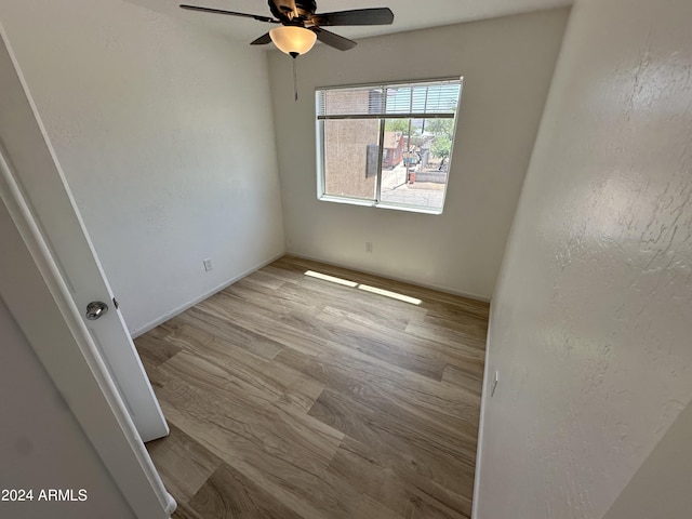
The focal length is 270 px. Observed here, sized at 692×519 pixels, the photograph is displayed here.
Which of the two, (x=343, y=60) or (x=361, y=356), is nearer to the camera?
(x=361, y=356)

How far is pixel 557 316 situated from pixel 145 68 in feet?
9.43

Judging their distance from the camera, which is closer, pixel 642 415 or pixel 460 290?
pixel 642 415

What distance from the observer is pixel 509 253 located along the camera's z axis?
2.10m

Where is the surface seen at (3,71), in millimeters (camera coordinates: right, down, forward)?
(-1049, -575, 828)

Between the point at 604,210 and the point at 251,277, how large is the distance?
10.5ft

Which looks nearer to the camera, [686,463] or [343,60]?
[686,463]

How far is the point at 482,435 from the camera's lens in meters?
1.48

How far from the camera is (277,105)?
10.0ft

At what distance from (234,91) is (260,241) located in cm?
161

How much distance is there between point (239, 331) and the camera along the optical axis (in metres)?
2.38

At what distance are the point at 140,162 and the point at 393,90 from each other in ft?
7.39

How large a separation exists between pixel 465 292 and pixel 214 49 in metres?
3.33

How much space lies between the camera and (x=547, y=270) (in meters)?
0.96

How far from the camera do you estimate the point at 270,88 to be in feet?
9.87

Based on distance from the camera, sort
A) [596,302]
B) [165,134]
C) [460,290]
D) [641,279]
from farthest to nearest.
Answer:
[460,290] > [165,134] > [596,302] > [641,279]

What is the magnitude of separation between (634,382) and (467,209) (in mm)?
2433

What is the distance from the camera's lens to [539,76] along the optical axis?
2.02 m

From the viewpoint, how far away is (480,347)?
2.23 m

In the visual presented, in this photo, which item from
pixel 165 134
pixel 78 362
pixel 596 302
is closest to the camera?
pixel 596 302

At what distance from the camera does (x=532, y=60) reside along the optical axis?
2.00 metres

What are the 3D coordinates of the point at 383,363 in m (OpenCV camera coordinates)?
(0.29, 0.80, 2.07)

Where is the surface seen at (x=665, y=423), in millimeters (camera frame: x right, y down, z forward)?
(344, 177, 291)
